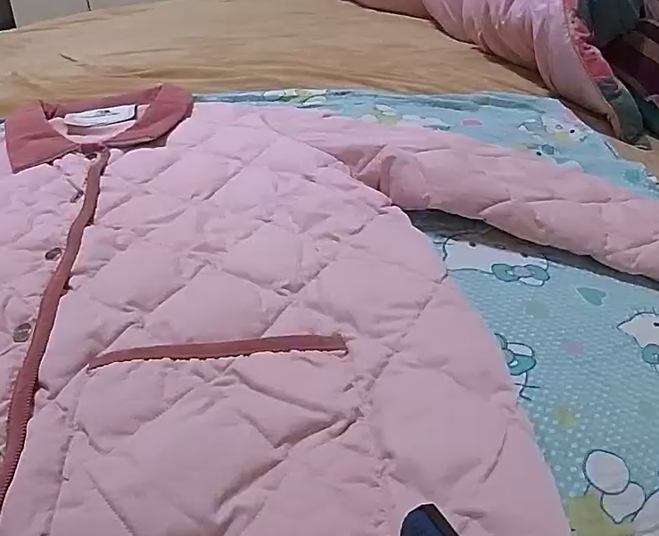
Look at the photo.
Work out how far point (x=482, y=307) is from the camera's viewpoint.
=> 38.4 cm
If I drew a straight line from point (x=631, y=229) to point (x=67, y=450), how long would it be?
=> 48.1 cm
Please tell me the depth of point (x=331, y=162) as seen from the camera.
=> 48.9 cm
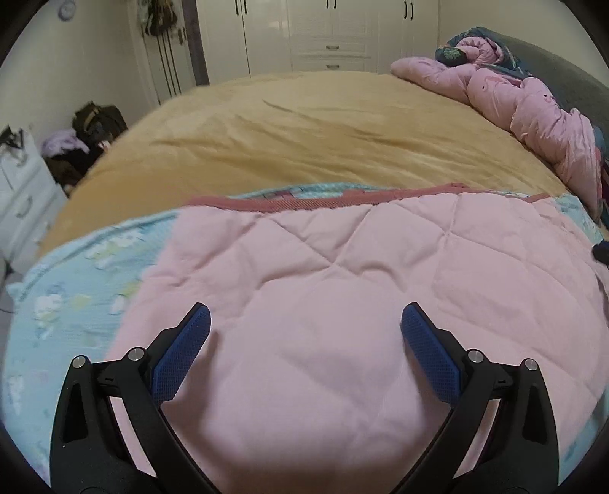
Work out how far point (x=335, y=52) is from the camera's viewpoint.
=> 166.3 cm
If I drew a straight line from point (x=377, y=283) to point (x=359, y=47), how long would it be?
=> 245.4 cm
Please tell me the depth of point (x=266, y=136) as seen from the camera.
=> 44.4 cm
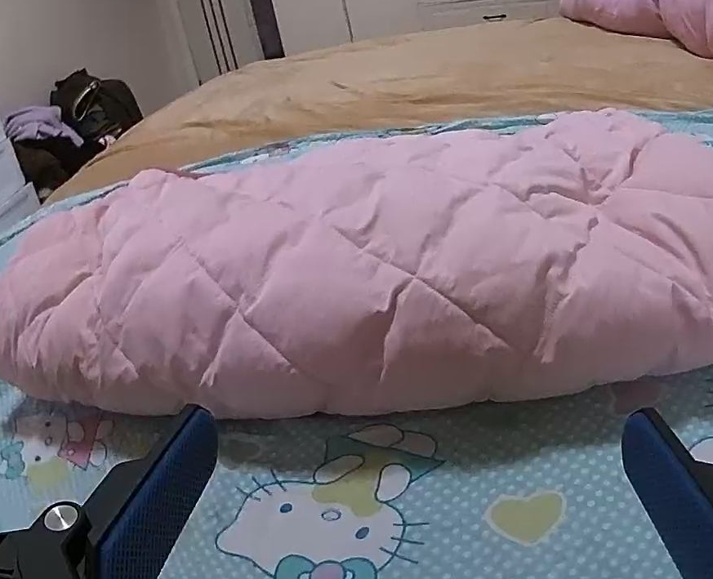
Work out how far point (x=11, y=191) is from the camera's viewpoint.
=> 145.7 cm
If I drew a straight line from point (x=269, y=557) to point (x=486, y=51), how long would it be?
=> 123.0 cm
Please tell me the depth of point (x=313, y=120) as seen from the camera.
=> 83.6 cm
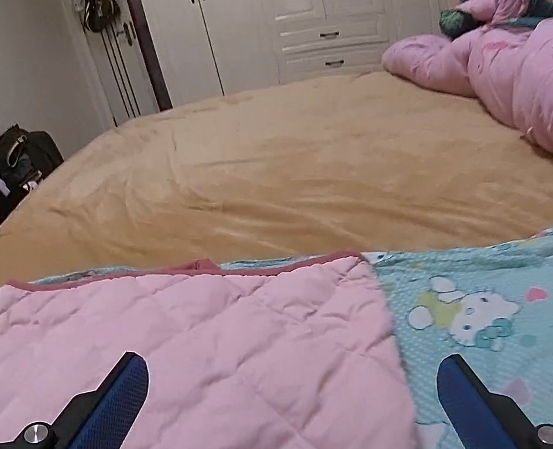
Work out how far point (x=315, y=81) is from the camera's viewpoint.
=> 139.7 cm
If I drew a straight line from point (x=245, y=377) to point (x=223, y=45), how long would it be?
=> 241.9 cm
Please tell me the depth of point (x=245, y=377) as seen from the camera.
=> 24.0 cm
